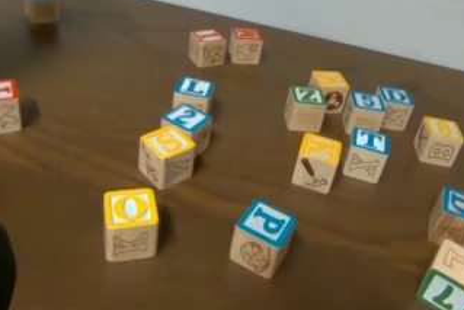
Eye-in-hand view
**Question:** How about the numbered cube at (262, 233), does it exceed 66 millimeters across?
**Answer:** No

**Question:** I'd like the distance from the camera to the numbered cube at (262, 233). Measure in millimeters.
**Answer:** 278 millimeters

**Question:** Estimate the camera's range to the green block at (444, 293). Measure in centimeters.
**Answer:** 28.4 centimeters

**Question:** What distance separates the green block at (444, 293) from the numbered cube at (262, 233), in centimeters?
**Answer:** 11.7 centimeters

